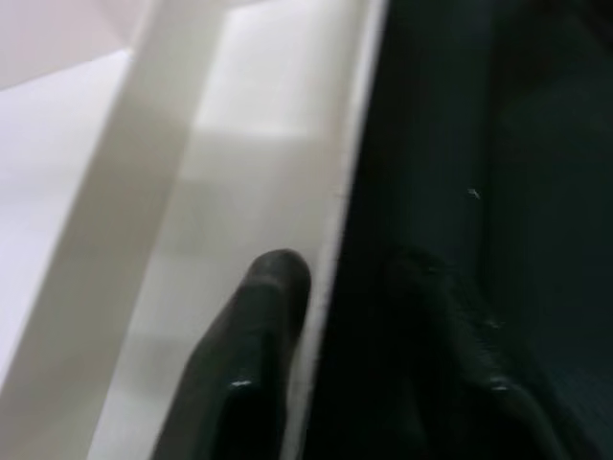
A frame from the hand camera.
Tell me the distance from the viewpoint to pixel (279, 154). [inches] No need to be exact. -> About 6in.
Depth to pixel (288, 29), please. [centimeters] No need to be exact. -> About 17cm.
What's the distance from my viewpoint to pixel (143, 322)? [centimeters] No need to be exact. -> About 13cm.
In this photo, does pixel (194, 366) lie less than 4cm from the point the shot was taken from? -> No.
